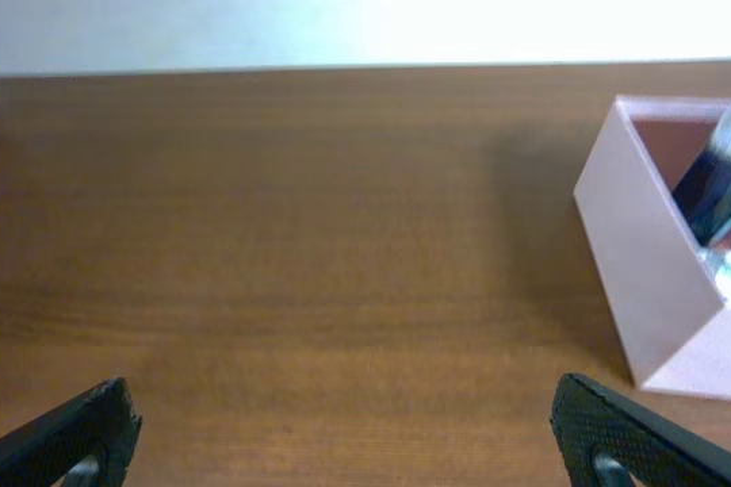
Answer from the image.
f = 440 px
Input: From the tips of the fingers, how far is it to the box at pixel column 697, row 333? No need to be exact.
Output: 9 inches.
